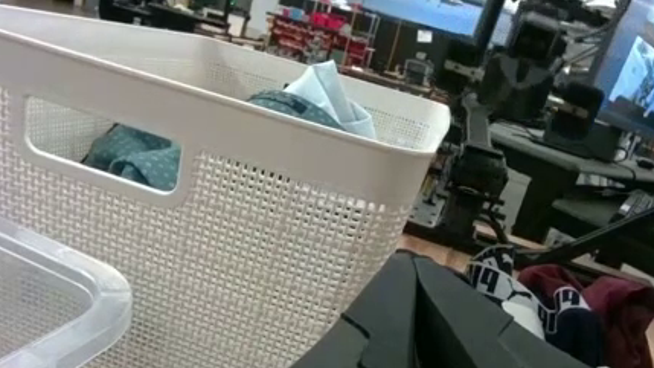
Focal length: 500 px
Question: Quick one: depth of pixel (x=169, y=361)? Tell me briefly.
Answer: The range from the camera to pixel (x=169, y=361) is 260 mm.

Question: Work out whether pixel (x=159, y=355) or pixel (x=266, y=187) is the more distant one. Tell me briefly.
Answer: Between pixel (x=266, y=187) and pixel (x=159, y=355), the one that lies farther from the camera is pixel (x=159, y=355).

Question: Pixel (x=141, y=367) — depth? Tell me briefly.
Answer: Pixel (x=141, y=367) has a depth from the camera of 266 mm.

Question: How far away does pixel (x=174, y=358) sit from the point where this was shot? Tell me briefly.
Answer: The distance from the camera to pixel (x=174, y=358) is 258 mm.

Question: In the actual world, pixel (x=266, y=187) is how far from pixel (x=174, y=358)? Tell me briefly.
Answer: Measured point to point, pixel (x=266, y=187) and pixel (x=174, y=358) are 111 mm apart.

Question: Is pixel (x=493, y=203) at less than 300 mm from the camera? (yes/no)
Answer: No

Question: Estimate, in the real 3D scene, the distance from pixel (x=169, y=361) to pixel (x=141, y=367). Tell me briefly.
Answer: Straight-line distance, pixel (x=169, y=361) to pixel (x=141, y=367): 19 mm.

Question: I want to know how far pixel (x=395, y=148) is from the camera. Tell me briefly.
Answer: Measured from the camera, pixel (x=395, y=148) is 198 mm away.

